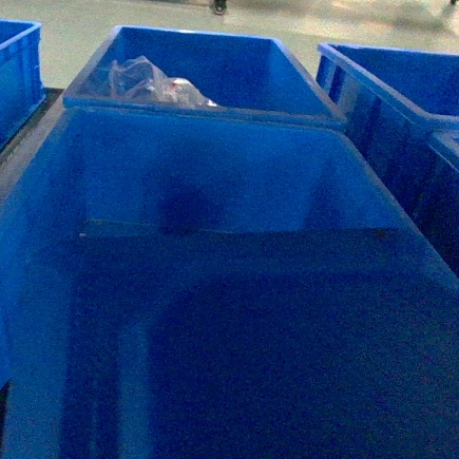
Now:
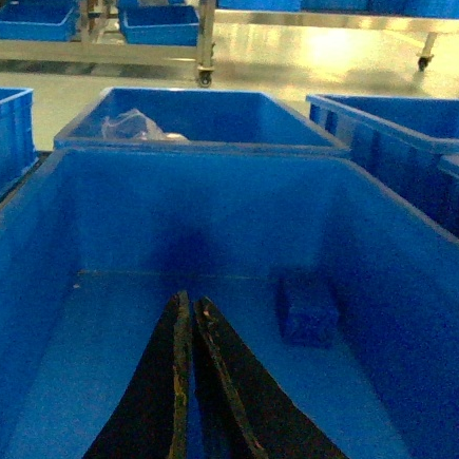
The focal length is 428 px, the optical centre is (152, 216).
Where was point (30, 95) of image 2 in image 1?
[38, 31]
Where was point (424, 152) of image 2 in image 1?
[417, 127]
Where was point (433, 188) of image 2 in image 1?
[420, 162]
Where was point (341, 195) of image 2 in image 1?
[330, 168]
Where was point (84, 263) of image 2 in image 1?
[90, 213]
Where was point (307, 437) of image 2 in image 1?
on the gripper
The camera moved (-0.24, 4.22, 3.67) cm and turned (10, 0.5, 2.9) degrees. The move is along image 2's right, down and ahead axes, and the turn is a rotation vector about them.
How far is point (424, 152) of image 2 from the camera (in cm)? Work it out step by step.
In image 1: (417, 127)
Lens distortion: small
Corrected for the turn = (417, 127) rotated by (-10, -0.5, -2.9) degrees = (403, 190)
Shift in y = 190 - 152 = 38 px
Pixels from centre = 190 - 216 = -26 px
Depth = (focal length * move down - pixels from centre * move ahead) / shift = (428 * 4.22 - (-26) * 3.67) / 38 = (1806.16 - (-95.42)) / 38 = 1901.58 / 38 = 50.0 cm
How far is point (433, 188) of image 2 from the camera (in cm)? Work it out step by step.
In image 1: (420, 162)
Lens distortion: small
Corrected for the turn = (420, 162) rotated by (-10, -0.5, -2.9) degrees = (411, 224)
Shift in y = 224 - 188 = 36 px
Pixels from centre = 224 - 216 = 8 px
Depth = (focal length * move down - pixels from centre * move ahead) / shift = (428 * 4.22 - 8 * 3.67) / 36 = (1806.16 - 29.36) / 36 = 1776.8 / 36 = 49.4 cm
